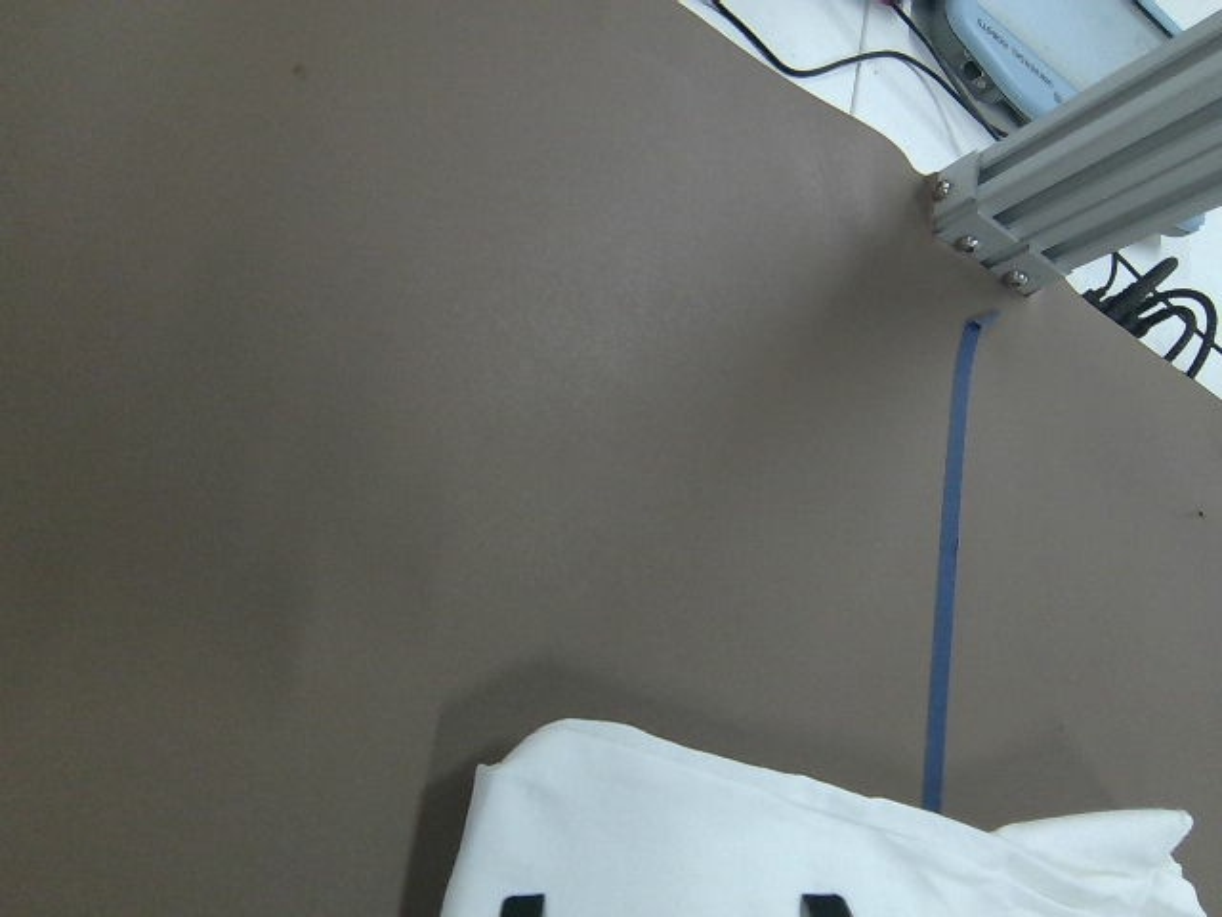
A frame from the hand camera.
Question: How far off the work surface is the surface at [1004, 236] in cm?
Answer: 2.8 cm.

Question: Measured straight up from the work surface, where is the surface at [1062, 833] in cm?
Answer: 1.9 cm.

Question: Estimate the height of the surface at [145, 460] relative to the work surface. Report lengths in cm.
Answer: 0.0 cm.

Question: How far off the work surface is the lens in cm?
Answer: 22.8 cm.

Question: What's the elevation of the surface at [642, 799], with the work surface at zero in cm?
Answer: 1.5 cm.

